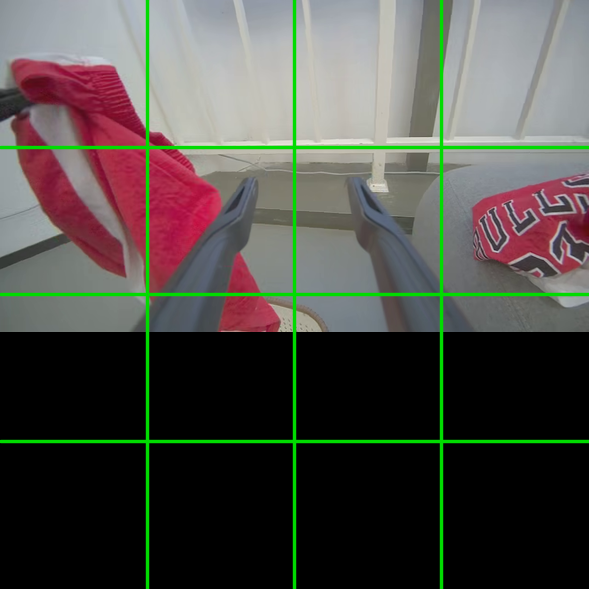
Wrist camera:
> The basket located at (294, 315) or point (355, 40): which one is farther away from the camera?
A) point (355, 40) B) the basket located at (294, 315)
A
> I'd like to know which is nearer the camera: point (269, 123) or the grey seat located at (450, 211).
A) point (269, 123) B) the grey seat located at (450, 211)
B
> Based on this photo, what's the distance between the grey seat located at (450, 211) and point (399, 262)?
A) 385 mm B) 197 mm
A
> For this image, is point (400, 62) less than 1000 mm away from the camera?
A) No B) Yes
B
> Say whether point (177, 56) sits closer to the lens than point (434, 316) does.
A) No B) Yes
A
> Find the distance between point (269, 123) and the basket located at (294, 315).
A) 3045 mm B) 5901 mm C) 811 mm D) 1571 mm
C
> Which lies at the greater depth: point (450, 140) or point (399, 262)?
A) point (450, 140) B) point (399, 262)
A
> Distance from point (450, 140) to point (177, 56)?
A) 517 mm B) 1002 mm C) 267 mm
B
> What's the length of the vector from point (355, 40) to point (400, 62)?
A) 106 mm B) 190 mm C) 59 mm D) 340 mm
B
